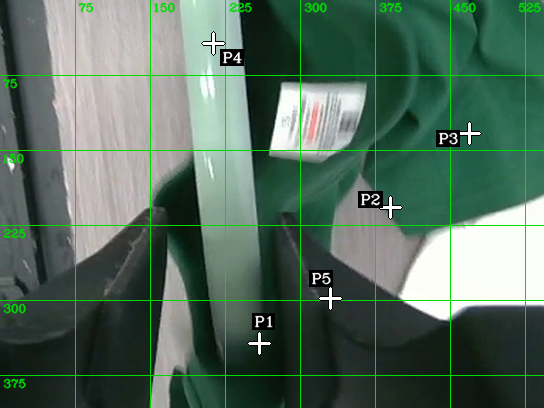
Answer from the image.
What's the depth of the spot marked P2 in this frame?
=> about 430mm
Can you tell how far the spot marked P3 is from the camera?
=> about 416mm
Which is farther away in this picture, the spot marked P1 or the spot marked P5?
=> the spot marked P1
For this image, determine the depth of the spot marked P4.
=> about 104mm
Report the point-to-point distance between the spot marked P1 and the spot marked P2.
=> about 318mm
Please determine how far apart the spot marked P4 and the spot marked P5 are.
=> about 52mm
